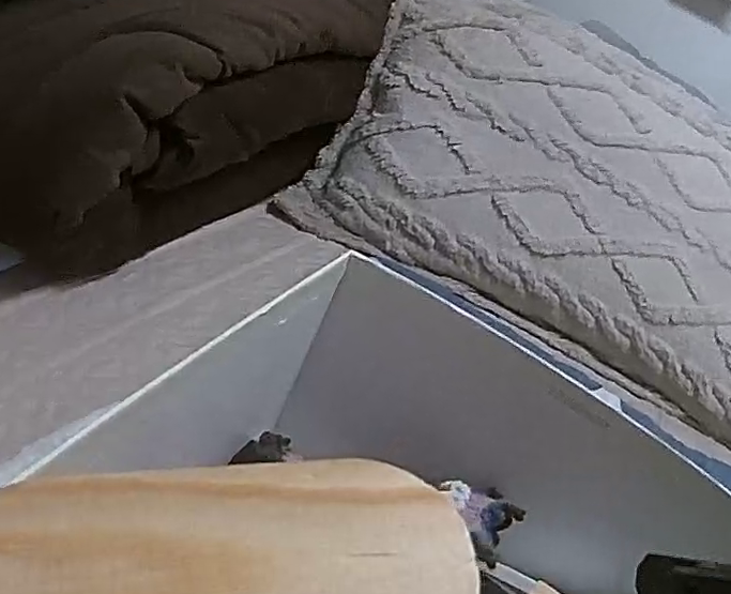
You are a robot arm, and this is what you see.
Input: how far away is the point at (12, 420) from the white storage box at (478, 369)
Give it in meters. Reply in plain English.
Output: The straight-line distance between the white storage box at (478, 369) and the point at (12, 420) is 0.233 m.
Input: What's the camera's distance to the white storage box at (478, 369) (meters)? Reply in plain English.
Output: The white storage box at (478, 369) has a depth from the camera of 0.293 m.
Input: From the camera, how far is the point at (189, 245) (meters)? Reply in plain English.
Output: The point at (189, 245) is at a depth of 0.531 m.
Input: Can you see whether the point at (15, 390) or the rounded wooden block at (203, 590) is farther from the camera? Reply in plain English.
Output: Of the point at (15, 390) and the rounded wooden block at (203, 590), the one sitting further away is the point at (15, 390).
Input: When you look at this photo, can you tell me which of the two, the point at (72, 80) or the point at (590, 444), is positioned farther away from the camera that took it? Reply in plain English.
Output: Depth comparison of the point at (72, 80) and the point at (590, 444): the farther is the point at (72, 80).
Input: Along the viewing direction, how far away is the point at (280, 579) (meters)? Reply in plain English.
Output: Looking through the camera, the point at (280, 579) is about 0.087 m away.
Input: I'd like the distance from the camera to the point at (12, 420). Give it in meters. Reply in plain English.
Output: The distance from the camera to the point at (12, 420) is 0.297 m.
Input: Distance from the rounded wooden block at (203, 590) to the point at (185, 397) (meters)? Reply in plain English.
Output: The real-world distance between the point at (185, 397) and the rounded wooden block at (203, 590) is approximately 0.113 m.
